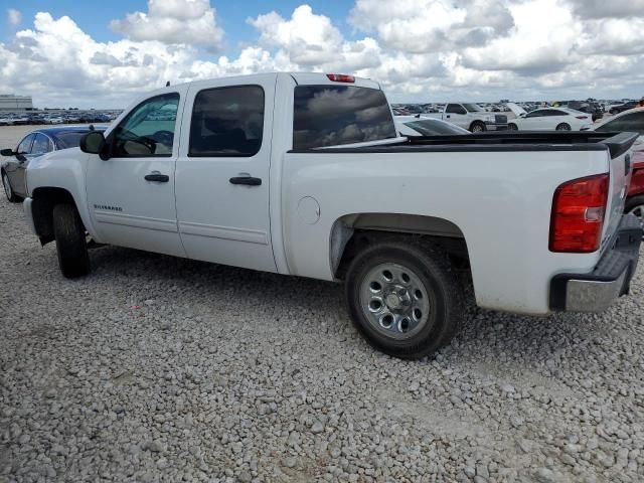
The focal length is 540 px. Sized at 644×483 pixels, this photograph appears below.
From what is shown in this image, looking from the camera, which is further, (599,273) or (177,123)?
(177,123)

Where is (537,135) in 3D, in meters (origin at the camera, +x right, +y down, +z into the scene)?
(1.86, -0.91, 4.68)

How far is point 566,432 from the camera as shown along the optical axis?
2.89m

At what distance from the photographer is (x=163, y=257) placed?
252 inches

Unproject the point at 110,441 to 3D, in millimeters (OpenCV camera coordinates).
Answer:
(-1145, 1080, 2939)

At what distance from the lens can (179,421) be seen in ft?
10.2

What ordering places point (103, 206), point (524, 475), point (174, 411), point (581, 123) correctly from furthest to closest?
point (581, 123), point (103, 206), point (174, 411), point (524, 475)

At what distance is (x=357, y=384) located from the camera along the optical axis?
3451mm

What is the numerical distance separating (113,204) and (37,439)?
258 centimetres

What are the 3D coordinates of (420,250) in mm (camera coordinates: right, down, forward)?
(630, 55, 3490)

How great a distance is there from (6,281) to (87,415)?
332cm

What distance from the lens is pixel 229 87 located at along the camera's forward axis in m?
4.30

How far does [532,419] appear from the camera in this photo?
3.03m

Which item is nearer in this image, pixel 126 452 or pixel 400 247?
pixel 126 452

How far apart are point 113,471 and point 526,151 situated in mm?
2716

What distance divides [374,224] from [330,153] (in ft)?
1.86

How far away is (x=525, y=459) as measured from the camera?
8.85 feet

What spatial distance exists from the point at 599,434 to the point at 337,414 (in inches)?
55.0

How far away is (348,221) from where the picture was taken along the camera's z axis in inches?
148

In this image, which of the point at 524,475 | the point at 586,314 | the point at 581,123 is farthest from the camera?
the point at 581,123

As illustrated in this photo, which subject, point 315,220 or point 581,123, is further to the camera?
point 581,123

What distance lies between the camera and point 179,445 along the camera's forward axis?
2.90 meters

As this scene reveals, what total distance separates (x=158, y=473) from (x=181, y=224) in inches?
90.8
